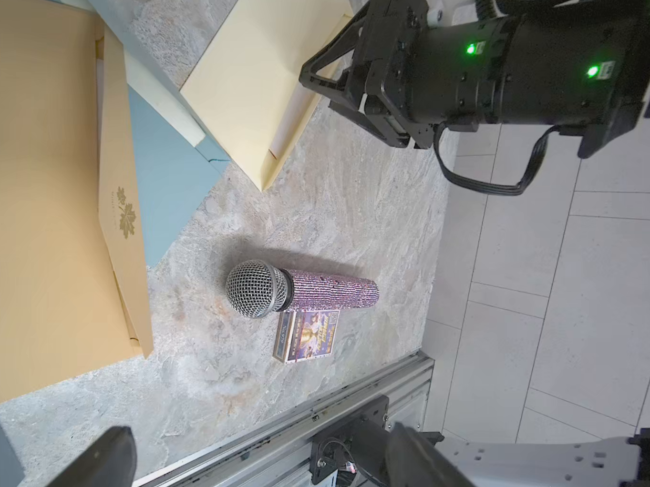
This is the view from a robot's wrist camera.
<question>Quick one: depth of point (357, 214)?</question>
<answer>about 43.8cm</answer>
<question>Would point (85, 387) be more than 40cm from the camera in this shot?</question>
<answer>no</answer>
<question>Depth check: which is nearer the camera, point (539, 275) or point (330, 360)?</question>
<answer>point (330, 360)</answer>
<question>Would point (232, 87) be more than 40cm from the camera in this shot?</question>
<answer>no</answer>
<question>Find the distance between point (408, 311) and the camera.</question>
<answer>about 61.5cm</answer>
<question>Estimate the camera's range to point (356, 29).</question>
<answer>about 26.1cm</answer>
